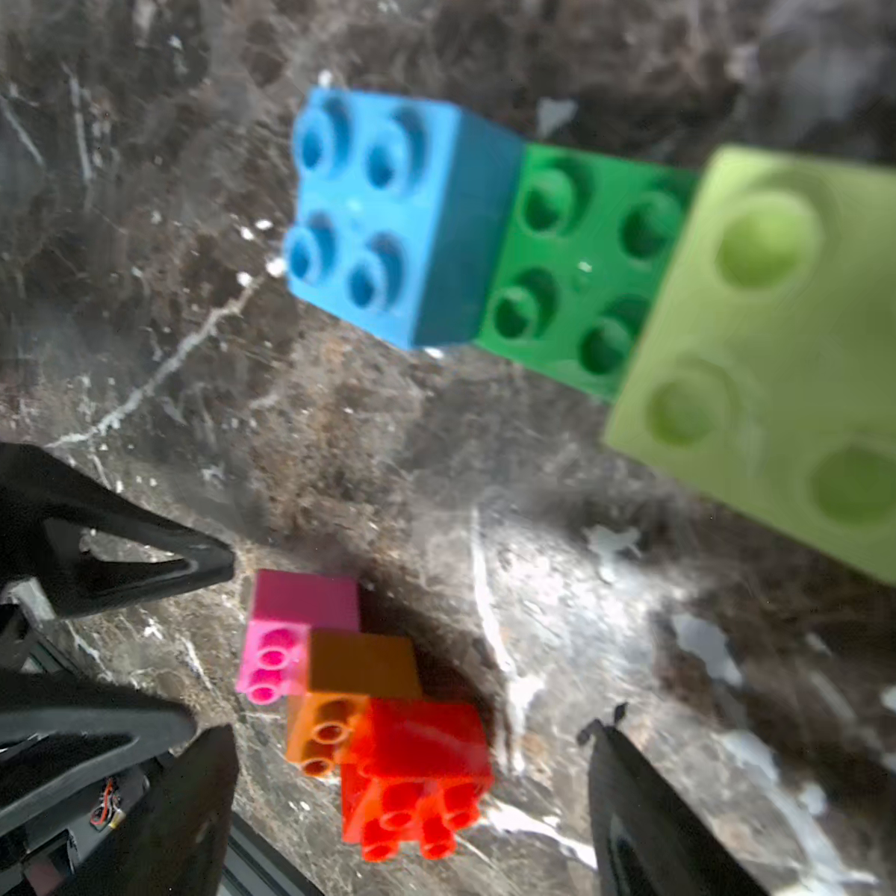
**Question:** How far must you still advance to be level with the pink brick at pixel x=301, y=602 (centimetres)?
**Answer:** Close to 5.5 cm.

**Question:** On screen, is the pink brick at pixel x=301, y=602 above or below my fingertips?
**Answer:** The pink brick at pixel x=301, y=602 appears above the fingertips in the picture.

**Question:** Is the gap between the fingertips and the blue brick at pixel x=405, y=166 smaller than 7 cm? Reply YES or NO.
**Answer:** NO

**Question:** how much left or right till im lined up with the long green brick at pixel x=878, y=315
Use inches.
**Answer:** 1.6 in to the right to line up with the long green brick at pixel x=878, y=315.

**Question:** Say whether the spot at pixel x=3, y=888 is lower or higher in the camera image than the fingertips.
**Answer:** In the camera image, the spot at pixel x=3, y=888 appears lower than the fingertips.

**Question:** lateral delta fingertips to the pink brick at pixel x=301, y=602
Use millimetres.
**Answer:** Best guess: 33 mm to the left.

